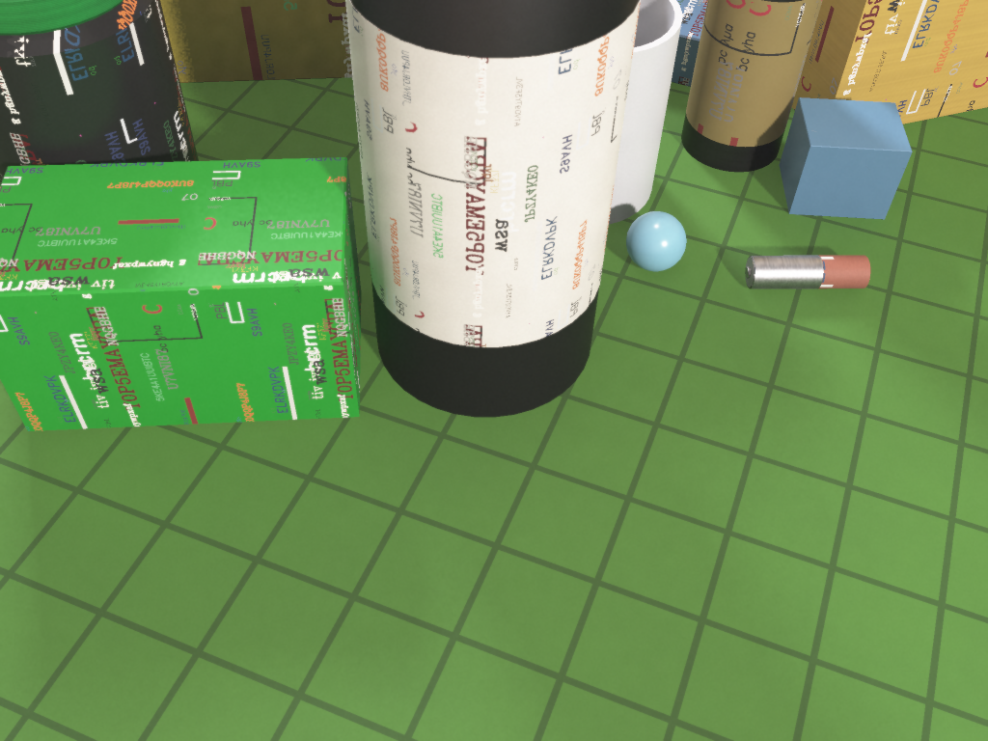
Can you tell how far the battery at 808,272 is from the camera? 43.0 cm
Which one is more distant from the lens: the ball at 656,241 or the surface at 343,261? The ball at 656,241
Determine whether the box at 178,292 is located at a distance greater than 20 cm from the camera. Yes
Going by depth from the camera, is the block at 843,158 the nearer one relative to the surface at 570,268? No
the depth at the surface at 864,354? 41.6 cm
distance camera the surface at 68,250 34.1 cm
